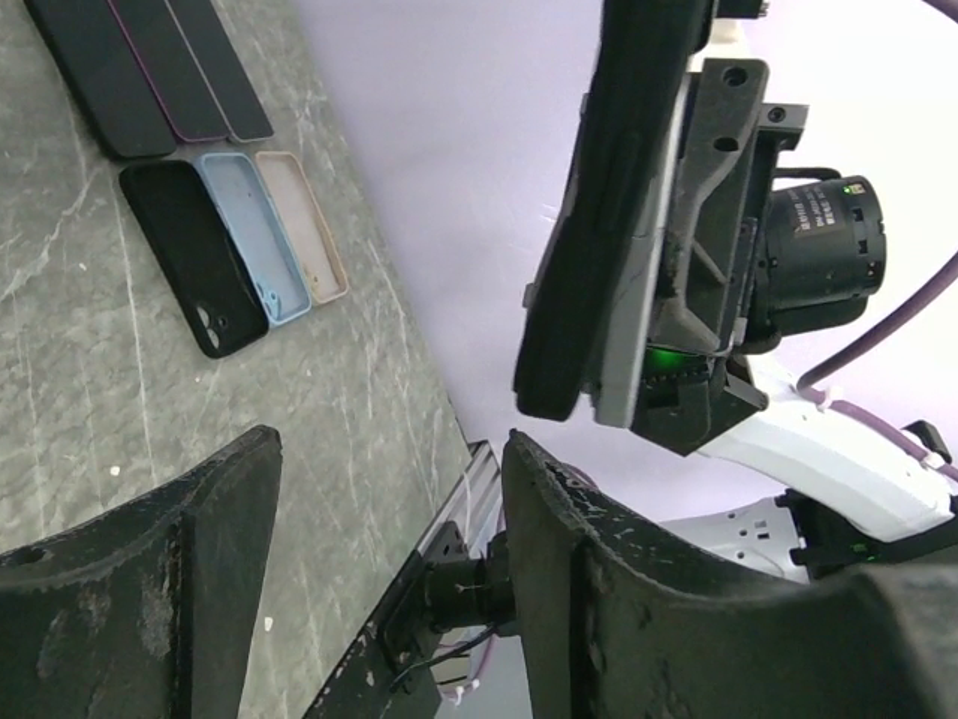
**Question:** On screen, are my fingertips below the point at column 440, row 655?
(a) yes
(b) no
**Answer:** b

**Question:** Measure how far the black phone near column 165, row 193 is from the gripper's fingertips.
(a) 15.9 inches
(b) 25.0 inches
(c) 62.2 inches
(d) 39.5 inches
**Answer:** a

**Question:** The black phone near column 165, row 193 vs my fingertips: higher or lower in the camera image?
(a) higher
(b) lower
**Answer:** a

